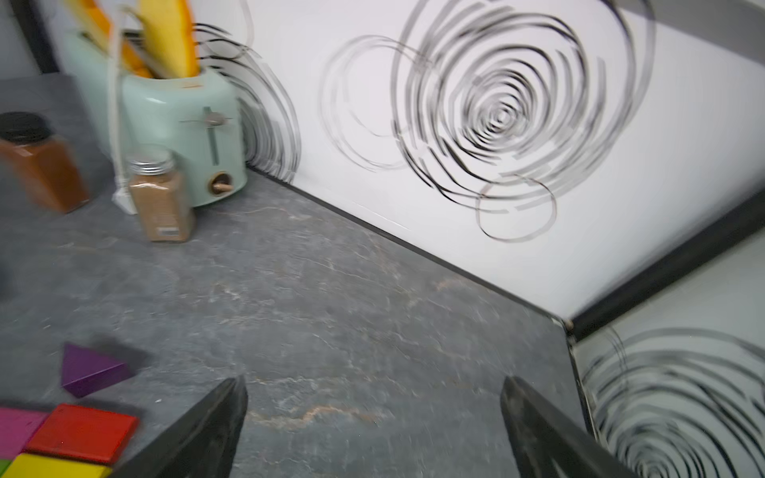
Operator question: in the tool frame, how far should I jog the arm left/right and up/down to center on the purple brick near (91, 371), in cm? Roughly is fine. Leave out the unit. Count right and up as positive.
[-25, -12]
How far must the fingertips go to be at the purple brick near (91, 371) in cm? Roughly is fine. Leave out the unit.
29
